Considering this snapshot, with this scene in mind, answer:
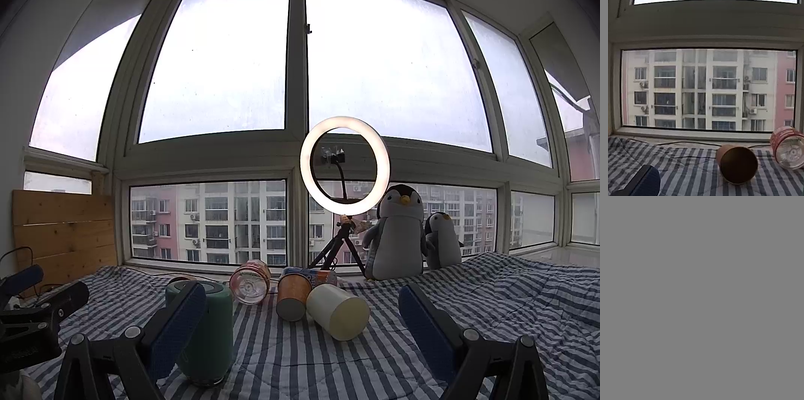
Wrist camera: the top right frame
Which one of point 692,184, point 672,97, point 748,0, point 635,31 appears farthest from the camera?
point 672,97

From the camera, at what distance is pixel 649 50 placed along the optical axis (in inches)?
30.56

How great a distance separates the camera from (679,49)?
760 millimetres

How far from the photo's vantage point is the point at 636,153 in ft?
1.77

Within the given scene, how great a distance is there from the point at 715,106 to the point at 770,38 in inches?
11.71

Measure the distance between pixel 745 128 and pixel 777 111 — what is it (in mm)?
129

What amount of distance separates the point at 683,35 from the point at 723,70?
0.18 meters

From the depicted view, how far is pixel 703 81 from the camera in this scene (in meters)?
0.76

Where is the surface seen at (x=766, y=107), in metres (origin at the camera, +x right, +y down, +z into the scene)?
(0.210, 0.033, 0.741)

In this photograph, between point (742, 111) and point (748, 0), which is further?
point (742, 111)

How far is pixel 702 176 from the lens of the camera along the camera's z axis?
42.9 cm

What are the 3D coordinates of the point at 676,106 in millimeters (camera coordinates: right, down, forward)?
(-108, 30, 788)

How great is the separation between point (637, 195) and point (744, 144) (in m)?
0.62

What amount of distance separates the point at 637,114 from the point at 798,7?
2.243 feet

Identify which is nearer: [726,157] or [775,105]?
[726,157]

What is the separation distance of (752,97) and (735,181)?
406mm

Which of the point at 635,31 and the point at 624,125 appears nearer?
the point at 635,31

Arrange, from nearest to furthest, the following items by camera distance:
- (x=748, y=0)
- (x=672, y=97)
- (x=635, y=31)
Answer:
(x=748, y=0), (x=635, y=31), (x=672, y=97)

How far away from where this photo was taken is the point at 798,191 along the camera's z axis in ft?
1.12

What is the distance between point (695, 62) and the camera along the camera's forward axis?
758mm

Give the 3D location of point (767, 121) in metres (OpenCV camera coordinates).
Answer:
(0.215, 0.084, 0.747)

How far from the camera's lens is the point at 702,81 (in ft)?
2.50

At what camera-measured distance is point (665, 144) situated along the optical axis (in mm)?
688
